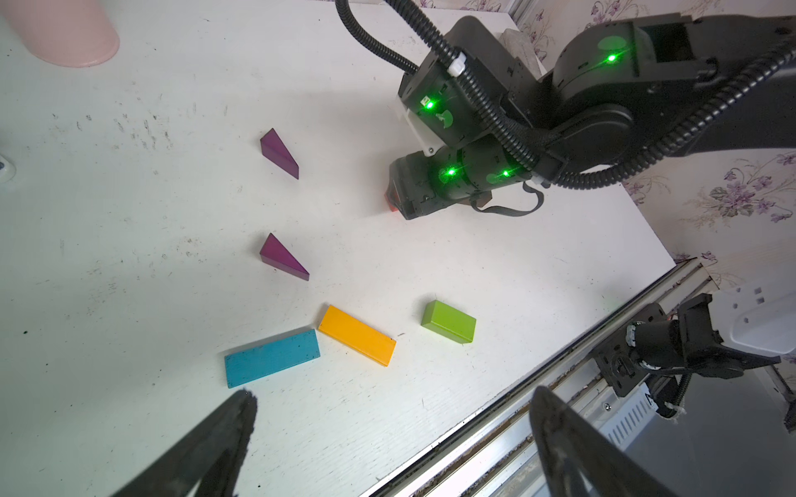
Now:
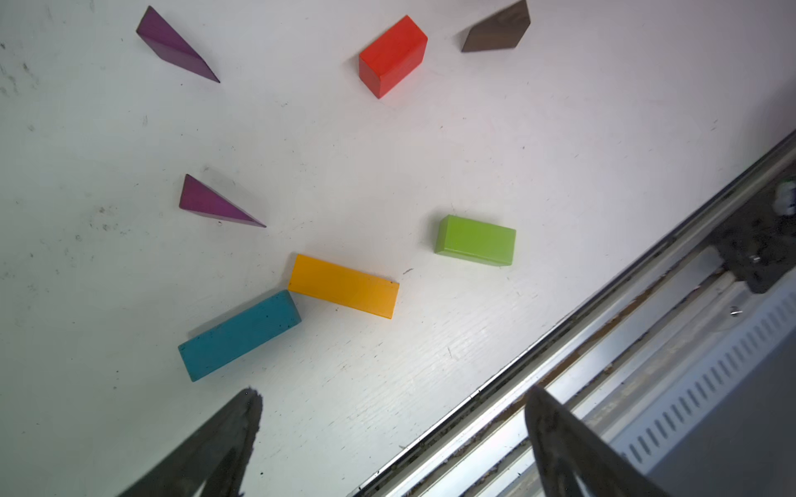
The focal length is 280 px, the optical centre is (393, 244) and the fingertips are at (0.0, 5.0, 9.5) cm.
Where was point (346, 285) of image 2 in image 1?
[359, 335]
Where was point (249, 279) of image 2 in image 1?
[287, 316]
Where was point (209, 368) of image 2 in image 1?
[244, 379]
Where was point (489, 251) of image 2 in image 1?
[459, 329]
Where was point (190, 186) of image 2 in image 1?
[271, 240]
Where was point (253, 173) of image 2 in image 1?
[307, 241]
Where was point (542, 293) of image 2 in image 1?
[489, 370]
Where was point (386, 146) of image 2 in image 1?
[399, 246]
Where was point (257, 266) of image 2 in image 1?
[295, 308]
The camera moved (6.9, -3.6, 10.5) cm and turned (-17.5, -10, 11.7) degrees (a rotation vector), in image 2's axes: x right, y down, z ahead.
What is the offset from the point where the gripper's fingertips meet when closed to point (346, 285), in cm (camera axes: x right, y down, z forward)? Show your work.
Match in image 1: (359, 335)
Lens distortion: small
With the camera's turn undone = (359, 335) rotated by (17.5, 10, -11.7) degrees = (418, 247)
Disparity in x = 418 - 346 = 72 px
Pixels from centre = 418 - 393 = 25 px
Depth = (focal length * move right - pixels from centre * move ahead) / disparity = (280 * 6.9 - 25 * 10.5) / 72 = (1932 - 262.5) / 72 = 1669.5 / 72 = 23.2 cm
Right of the camera: about -3.9 cm
Down from the camera: about 3.2 cm
From the fingertips = (right, down, depth) - fingertips = (-3.9, 3.2, 23.2) - (0.0, 5.0, 9.5) = (-3.9, -1.8, 13.7) cm
Would the fingertips close on that exact spot? no
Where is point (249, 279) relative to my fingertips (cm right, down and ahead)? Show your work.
Match in image 1: (287, 316)
Lens distortion: small
With the camera's turn undone = (287, 316) rotated by (17.5, 10, -11.7) degrees = (350, 242)
Disparity in x = 350 - 249 = 101 px
Pixels from centre = 350 - 393 = -43 px
Depth = (focal length * move right - pixels from centre * move ahead) / disparity = (280 * 6.9 - (-43) * 10.5) / 101 = (1932 - (-451.5)) / 101 = 2383.5 / 101 = 23.6 cm
Right of the camera: about -12.2 cm
Down from the camera: about 2.8 cm
From the fingertips = (right, down, depth) - fingertips = (-12.2, 2.8, 23.6) - (0.0, 5.0, 9.5) = (-12.2, -2.2, 14.1) cm
Would the fingertips close on that exact spot? no
